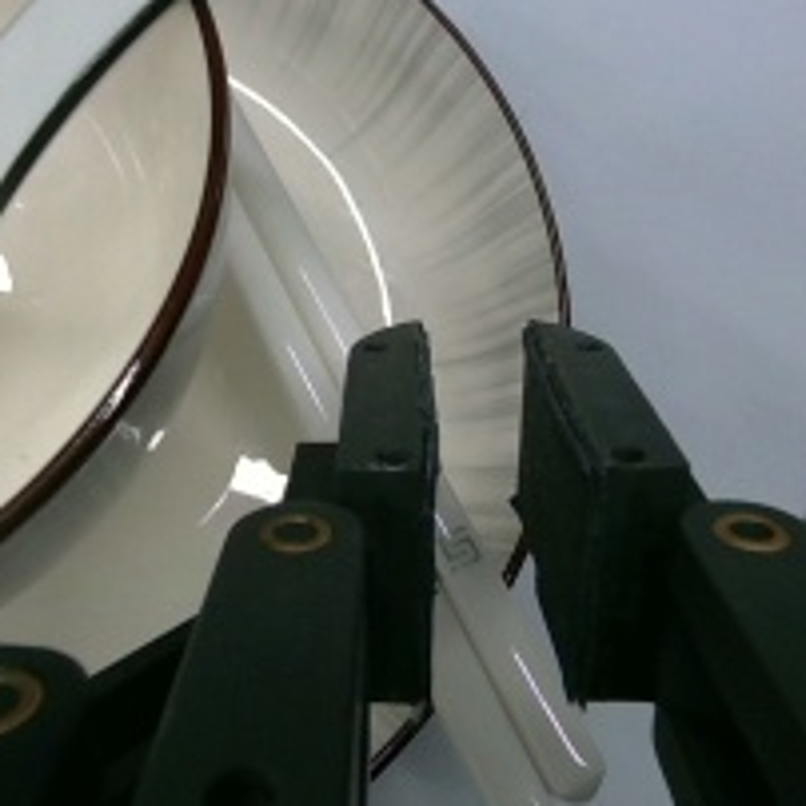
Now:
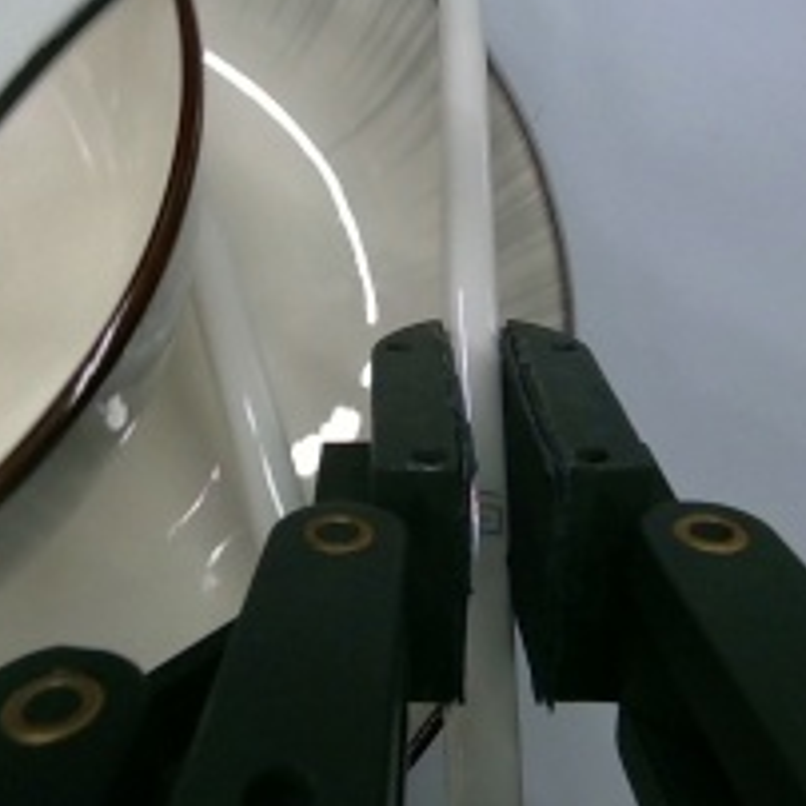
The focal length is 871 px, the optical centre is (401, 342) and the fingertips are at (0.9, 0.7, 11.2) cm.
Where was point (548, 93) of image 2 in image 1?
[535, 90]
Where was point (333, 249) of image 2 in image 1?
[345, 244]
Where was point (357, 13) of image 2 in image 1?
[353, 23]
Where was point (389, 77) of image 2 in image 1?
[387, 81]
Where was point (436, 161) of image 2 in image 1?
[434, 157]
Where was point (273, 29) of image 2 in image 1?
[275, 42]
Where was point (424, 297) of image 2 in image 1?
[431, 283]
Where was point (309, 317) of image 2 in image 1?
[326, 307]
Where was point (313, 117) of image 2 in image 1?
[317, 122]
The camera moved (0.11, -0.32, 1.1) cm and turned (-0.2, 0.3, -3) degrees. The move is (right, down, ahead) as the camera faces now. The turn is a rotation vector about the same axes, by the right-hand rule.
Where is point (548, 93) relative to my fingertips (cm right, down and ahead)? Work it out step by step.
Same point in image 1: (535, 90)
Lens distortion: small
With the camera's turn undone = (535, 90) rotated by (0.2, -0.3, 3) degrees = (544, 94)
Parallax in x = 544 − 548 = -4 px, too small to triangulate
Depth by eye ≈ 17.3 cm
Right of the camera = (x − centre x) × depth / focal length = (548 − 401) × 17.3 / 871 = 2.9 cm
Down from the camera = (y − centre y) × depth / focal length = (93 − 342) × 17.3 / 871 = -4.9 cm
From the fingertips = (right, down, depth) − fingertips = (2.9, -4.9, 17.3) − (0.9, 0.7, 11.2) = (2.0, -5.6, 6.1) cm
Between the fingers? no
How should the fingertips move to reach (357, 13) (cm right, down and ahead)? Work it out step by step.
Same point in image 1: (353, 23)
Lens distortion: small
With the camera's turn undone = (353, 23) rotated by (0.2, -0.3, 3) degrees = (365, 17)
Parallax in x = 365 − 357 = 8 px, too small to triangulate
Depth by eye ≈ 14.4 cm
Right of the camera = (x − centre x) × depth / focal length = (357 − 401) × 14.4 / 871 = -0.7 cm
Down from the camera = (y − centre y) × depth / focal length = (13 − 342) × 14.4 / 871 = -5.4 cm
From the fingertips = (right, down, depth) − fingertips = (-0.7, -5.4, 14.4) − (0.9, 0.7, 11.2) = (-1.6, -6.1, 3.2) cm
Between the fingers? no
